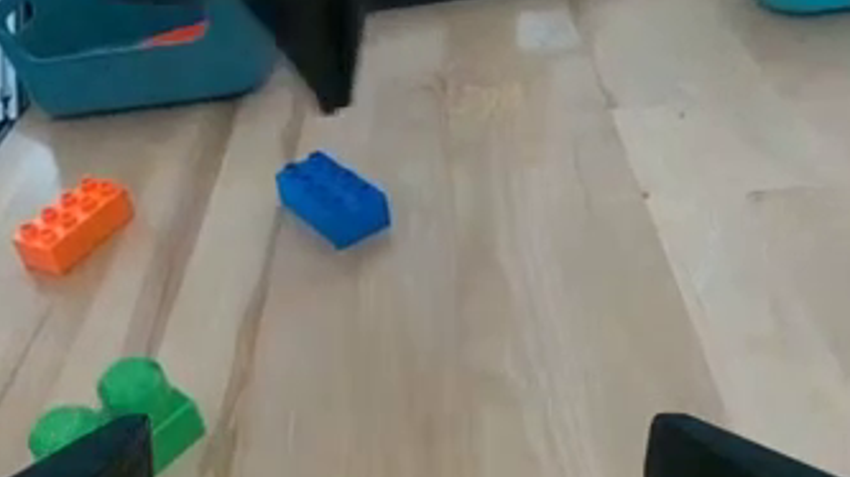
If I add a logo on one half, which half keeps it off the orange brick at pixel 88,215, left or right?
Right.
Which half of the frame is the better place to drop a tool that must not touch the green block at pixel 139,391, right or left?
Right.
Where would the orange brick at pixel 88,215 land, top or bottom, once the image is given a quarter-turn clockwise?
Top.
